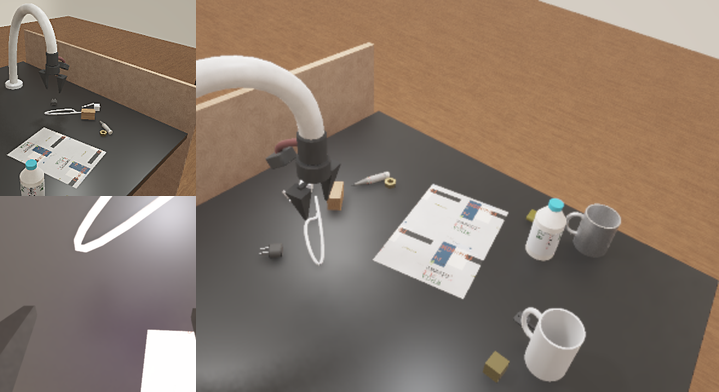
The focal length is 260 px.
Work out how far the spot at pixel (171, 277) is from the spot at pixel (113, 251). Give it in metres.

0.06

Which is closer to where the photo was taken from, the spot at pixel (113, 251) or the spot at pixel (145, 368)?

spot at pixel (113, 251)

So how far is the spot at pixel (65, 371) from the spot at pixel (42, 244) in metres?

0.16

